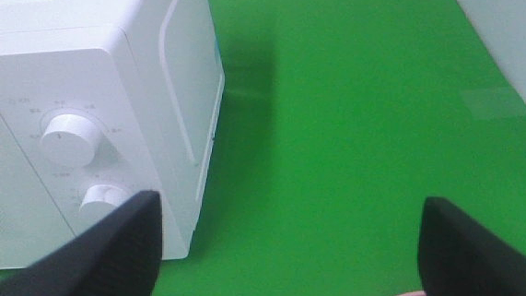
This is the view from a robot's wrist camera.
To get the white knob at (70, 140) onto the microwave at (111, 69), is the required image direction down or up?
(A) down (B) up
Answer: B
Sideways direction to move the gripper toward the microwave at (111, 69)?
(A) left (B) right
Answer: A
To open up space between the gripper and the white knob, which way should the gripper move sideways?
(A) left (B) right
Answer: B
